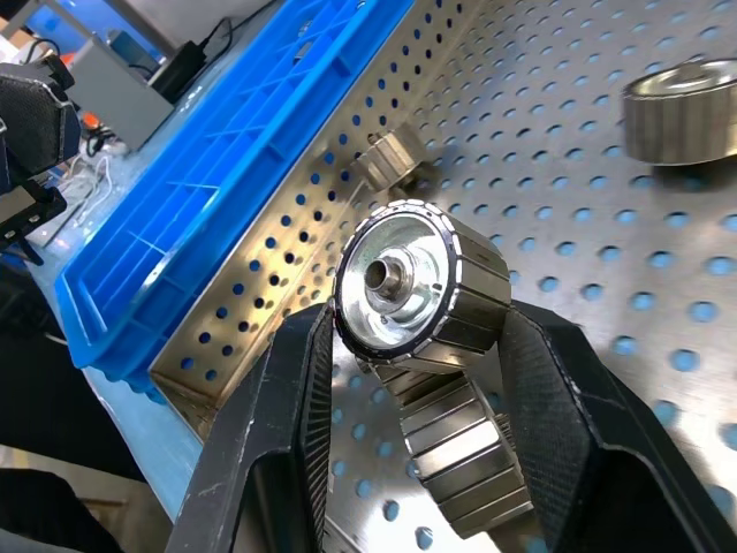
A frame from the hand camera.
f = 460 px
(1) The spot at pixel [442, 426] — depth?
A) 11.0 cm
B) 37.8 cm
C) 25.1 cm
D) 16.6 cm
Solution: A
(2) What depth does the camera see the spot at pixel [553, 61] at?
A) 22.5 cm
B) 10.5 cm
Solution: A
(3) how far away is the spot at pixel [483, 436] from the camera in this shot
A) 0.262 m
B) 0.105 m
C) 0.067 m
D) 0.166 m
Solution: B
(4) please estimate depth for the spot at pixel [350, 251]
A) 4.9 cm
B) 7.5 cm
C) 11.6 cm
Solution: C
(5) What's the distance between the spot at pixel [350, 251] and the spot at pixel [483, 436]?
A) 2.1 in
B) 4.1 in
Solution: A
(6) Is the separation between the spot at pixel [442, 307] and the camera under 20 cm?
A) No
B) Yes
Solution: B
